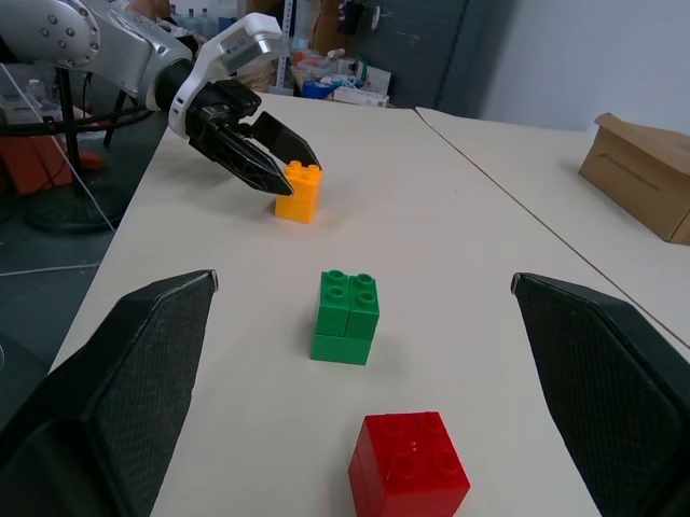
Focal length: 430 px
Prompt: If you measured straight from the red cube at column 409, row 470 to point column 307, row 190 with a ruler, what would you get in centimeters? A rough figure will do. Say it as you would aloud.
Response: Twenty-two centimetres

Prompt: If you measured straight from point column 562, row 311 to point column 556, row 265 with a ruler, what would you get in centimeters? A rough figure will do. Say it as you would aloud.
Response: Thirty-one centimetres

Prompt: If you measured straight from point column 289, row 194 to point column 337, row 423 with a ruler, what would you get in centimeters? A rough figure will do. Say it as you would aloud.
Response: Eighteen centimetres

